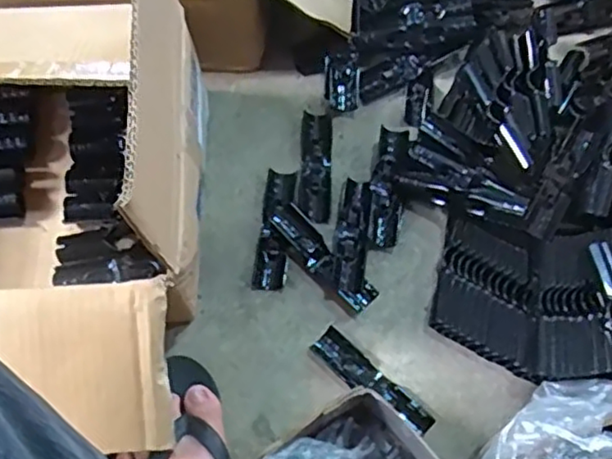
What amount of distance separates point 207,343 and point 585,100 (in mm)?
458

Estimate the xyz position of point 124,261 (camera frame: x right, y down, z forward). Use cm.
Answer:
(-17.5, 3.0, 63.2)

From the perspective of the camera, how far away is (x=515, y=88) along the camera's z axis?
2.216ft

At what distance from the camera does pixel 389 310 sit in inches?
25.48

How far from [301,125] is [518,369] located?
334 mm

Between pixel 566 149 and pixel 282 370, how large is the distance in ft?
1.143

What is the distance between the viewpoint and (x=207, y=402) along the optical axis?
0.584m

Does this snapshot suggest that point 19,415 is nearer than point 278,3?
Yes

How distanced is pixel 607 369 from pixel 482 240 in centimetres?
16.0

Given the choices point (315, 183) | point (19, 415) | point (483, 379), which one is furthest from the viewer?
point (315, 183)

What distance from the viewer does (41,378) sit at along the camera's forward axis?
0.514 m

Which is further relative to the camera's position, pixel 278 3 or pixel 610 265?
pixel 278 3

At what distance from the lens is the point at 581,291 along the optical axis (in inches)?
23.20

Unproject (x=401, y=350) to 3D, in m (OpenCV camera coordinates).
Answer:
(0.093, 0.117, 0.634)

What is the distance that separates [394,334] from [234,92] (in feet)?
1.059

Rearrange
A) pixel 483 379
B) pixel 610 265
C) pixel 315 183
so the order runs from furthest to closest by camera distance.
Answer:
pixel 315 183 > pixel 483 379 > pixel 610 265

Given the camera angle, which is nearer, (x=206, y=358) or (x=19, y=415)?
(x=19, y=415)

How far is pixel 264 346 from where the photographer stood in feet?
2.085

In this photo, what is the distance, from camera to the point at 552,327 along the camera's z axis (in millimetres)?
579

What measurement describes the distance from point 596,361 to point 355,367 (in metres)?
0.214

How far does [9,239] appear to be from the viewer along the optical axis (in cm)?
66.6

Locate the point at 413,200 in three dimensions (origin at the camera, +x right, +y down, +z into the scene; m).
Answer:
(0.112, -0.030, 0.684)

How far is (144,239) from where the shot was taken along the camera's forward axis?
1.471ft
